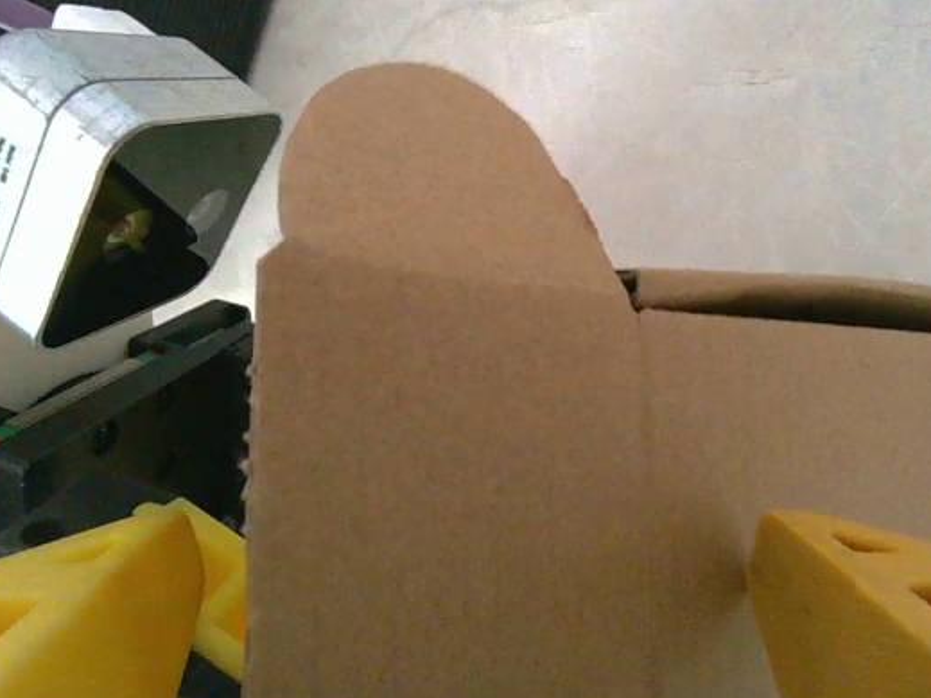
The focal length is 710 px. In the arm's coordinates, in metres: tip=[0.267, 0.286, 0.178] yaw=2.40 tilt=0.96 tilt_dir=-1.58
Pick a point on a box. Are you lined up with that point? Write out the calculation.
Box: pixel (522, 454)
Going straight down, the gripper lands at: (859, 478)
Offset right in the picture ~ 0.014 m, after correcting for the viewing angle (in raw pixels, the point is left of the landing spot)
Offset up in the picture ~ 0.013 m
Picture right, in the arm's axes = (cos(yaw), sin(yaw)) = (cos(2.40), sin(2.40)) = (-0.737, 0.675)
Picture up, in the arm's axes = (-sin(yaw), cos(yaw)) = (-0.675, -0.737)
Move = offset right * picture right + offset up * picture up = 0.014 * (-0.737, 0.675) + 0.013 * (-0.675, -0.737) = (-0.019, 0.000) m
Goal = tip + move = (0.267, 0.286) + (-0.019, 0.000) = (0.248, 0.286) m
Length of the move = sqrt((-0.019)**2 + 0.000**2) = 0.019 m
Lined up (within 0.02 m)? 0.019 < 0.02, so yes
